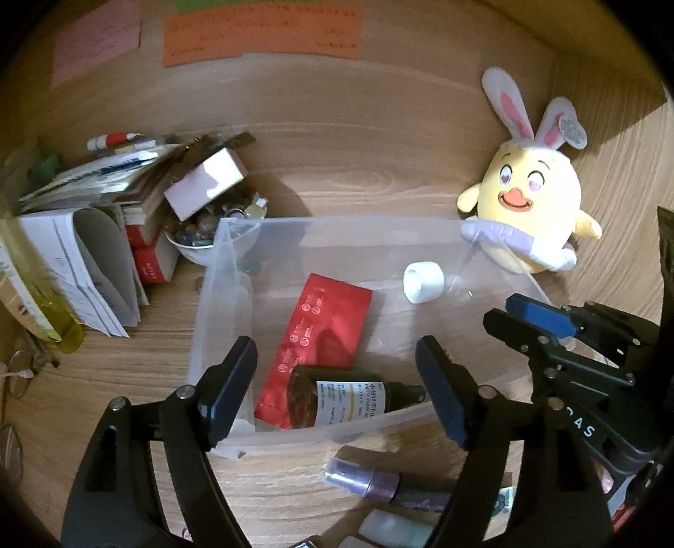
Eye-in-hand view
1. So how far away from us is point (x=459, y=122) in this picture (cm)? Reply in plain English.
The depth is 27.5 cm.
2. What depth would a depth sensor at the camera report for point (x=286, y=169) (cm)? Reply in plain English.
Depth: 28.2 cm.
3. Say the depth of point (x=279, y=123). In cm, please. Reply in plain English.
24.3 cm from the camera.
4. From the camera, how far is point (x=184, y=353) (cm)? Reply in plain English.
It's 18.4 cm away.
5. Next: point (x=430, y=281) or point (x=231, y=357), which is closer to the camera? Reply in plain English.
The closer one is point (x=231, y=357).
